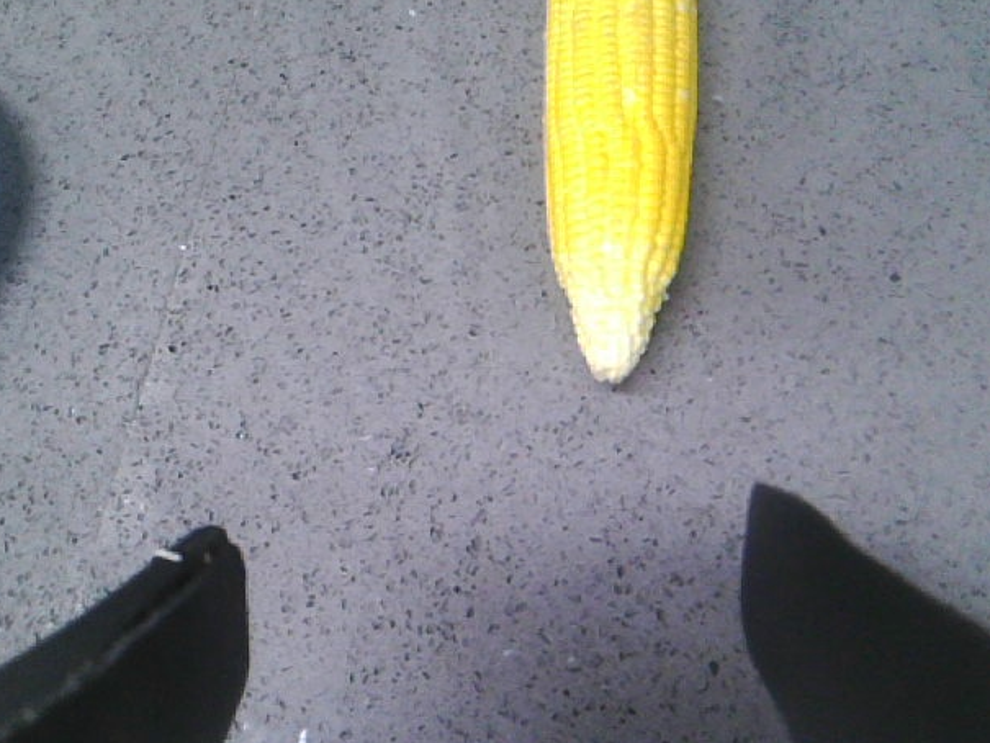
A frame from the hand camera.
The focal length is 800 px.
Measured at the fingertips, my distance to the corn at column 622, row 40 is 190 mm.
